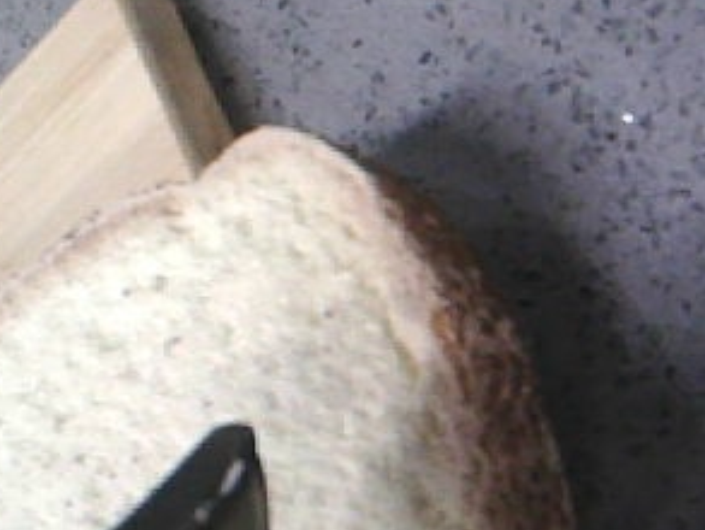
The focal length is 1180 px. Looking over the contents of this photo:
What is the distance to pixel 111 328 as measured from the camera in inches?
7.20

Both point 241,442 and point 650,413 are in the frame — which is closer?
point 241,442

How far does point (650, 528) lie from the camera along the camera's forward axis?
0.513 feet

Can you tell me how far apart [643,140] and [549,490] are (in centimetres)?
5.5

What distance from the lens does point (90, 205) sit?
0.221 m

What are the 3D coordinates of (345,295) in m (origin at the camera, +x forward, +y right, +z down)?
(0.156, -0.001, 0.004)

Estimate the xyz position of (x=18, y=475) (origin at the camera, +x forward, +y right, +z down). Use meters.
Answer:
(0.189, -0.049, 0.031)

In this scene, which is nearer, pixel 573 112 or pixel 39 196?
pixel 573 112

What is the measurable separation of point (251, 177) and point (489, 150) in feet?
0.131

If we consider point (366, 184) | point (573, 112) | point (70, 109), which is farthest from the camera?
point (70, 109)

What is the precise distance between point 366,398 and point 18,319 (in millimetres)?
72

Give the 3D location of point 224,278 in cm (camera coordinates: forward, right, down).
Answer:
(17.0, -1.8, 0.2)

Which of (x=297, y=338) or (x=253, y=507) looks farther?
(x=297, y=338)

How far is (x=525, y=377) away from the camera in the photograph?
0.151m

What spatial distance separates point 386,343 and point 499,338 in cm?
1.4

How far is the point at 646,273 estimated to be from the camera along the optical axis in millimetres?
164

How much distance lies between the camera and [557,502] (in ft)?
0.468

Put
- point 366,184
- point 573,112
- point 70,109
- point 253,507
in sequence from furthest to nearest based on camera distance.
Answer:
1. point 70,109
2. point 573,112
3. point 366,184
4. point 253,507

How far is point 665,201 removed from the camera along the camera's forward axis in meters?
0.165

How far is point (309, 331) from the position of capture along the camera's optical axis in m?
0.158

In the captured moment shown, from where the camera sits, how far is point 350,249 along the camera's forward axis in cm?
15.7

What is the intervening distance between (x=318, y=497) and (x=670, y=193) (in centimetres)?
6.4
